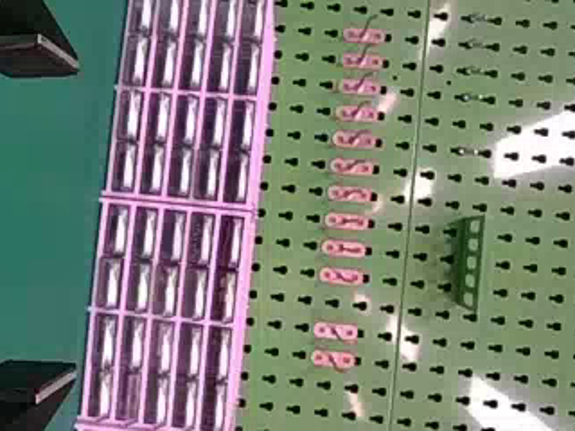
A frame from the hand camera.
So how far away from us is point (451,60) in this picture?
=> around 73.1 cm
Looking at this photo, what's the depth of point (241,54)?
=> around 57.1 cm
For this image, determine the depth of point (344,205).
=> around 71.5 cm
